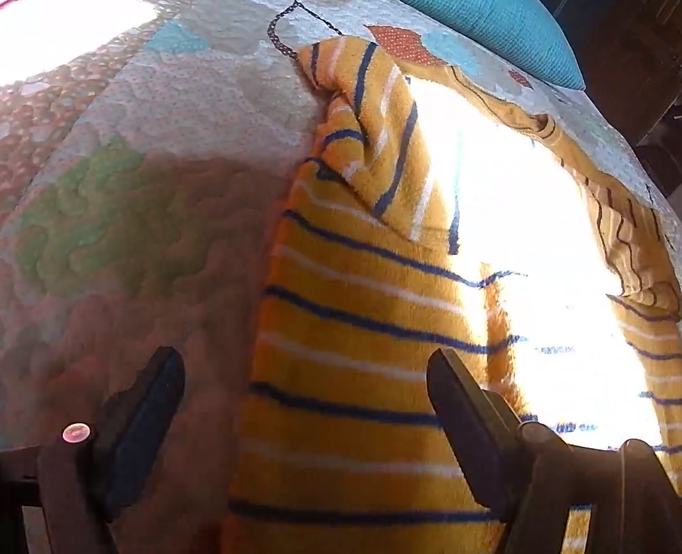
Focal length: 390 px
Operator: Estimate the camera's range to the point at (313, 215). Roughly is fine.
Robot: 19 centimeters.
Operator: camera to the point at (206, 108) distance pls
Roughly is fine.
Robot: 21 centimeters.
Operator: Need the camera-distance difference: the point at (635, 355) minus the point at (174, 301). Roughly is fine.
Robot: 9 centimeters.
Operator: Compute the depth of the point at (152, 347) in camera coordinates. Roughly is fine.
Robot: 13 centimeters.
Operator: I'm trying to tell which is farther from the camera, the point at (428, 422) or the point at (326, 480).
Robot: The point at (428, 422).
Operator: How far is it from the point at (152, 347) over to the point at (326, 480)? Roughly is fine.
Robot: 8 centimeters.
